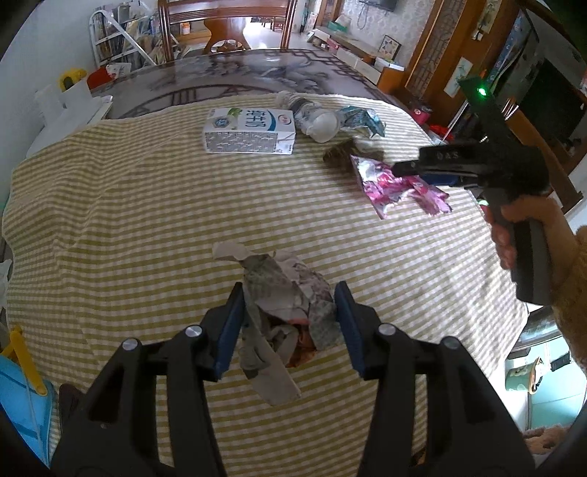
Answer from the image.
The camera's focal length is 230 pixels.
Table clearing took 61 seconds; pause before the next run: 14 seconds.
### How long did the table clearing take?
The table clearing took 61 seconds.

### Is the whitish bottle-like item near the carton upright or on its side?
It is lying on its side.

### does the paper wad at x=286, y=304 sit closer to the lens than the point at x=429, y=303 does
Yes

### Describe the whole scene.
A table partly covered with a striped cloth holds a small carton, a whitish bottle-like item and some crumpled pieces. Black gripper fingers reach in from the bottom, and a person's hand is at the right near another black gripper. Furniture and household clutter fill the background.

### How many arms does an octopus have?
An octopus has eight arms.

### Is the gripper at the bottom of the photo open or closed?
Partly open

